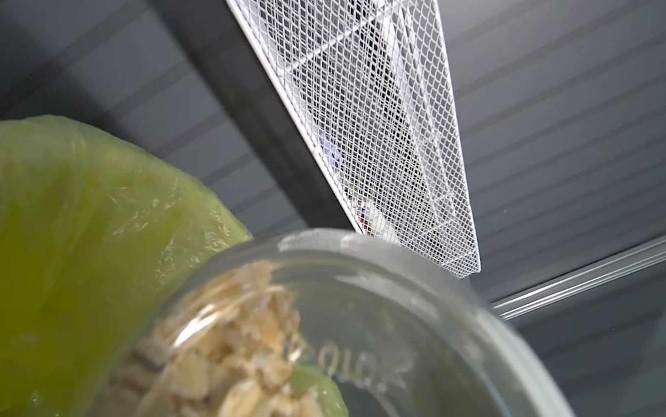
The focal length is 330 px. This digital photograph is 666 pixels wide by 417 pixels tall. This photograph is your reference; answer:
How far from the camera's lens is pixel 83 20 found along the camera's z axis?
272mm

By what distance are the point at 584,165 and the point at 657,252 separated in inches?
13.81

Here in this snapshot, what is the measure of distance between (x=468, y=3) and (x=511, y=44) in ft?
0.234

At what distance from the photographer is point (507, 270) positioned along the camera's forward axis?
0.669 meters

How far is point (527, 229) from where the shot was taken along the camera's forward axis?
0.596m

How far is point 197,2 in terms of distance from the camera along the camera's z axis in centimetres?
28.4

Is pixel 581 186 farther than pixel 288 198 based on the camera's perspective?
Yes

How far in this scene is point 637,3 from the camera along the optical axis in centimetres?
36.9

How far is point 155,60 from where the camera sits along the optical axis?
304mm

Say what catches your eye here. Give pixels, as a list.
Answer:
- clear glass jar [379,379]

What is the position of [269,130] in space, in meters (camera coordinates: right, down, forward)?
(-0.073, -0.082, 0.376)

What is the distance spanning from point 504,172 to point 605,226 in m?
0.302

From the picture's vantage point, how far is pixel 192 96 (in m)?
0.333

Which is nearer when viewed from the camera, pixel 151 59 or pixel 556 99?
pixel 151 59

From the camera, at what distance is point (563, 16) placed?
0.361m

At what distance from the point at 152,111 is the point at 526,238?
610mm

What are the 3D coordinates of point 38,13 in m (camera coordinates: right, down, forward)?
(-0.242, -0.150, 0.262)

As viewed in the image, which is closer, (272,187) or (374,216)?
(374,216)
